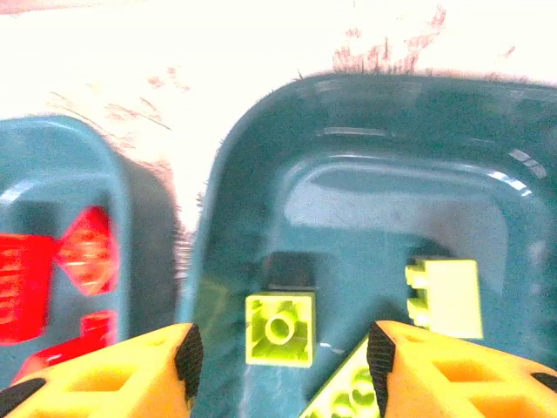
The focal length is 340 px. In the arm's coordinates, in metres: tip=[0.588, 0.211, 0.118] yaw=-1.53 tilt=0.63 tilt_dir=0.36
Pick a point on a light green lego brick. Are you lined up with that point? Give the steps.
Light green lego brick: pixel (278, 327)
Where the gripper would land if lowered straight down: (322, 301)
Offset right in the picture ~ -0.022 m
Offset up in the picture ~ -0.012 m
Picture right, in the arm's axes = (cos(yaw), sin(yaw)) = (cos(-1.53), sin(-1.53)) = (0.041, -0.999)
Picture up, in the arm's axes = (-sin(yaw), cos(yaw)) = (0.999, 0.041)
Move = offset right * picture right + offset up * picture up = -0.022 * (0.041, -0.999) + (-0.012) * (0.999, 0.041) = (-0.013, 0.021) m
New position = tip + move = (0.588, 0.211) + (-0.013, 0.021) = (0.575, 0.232) m
Distance to move = sqrt((-0.013)**2 + 0.021**2) = 0.025 m
Lined up (within 0.02 m)? 0.025 >= 0.02, so no
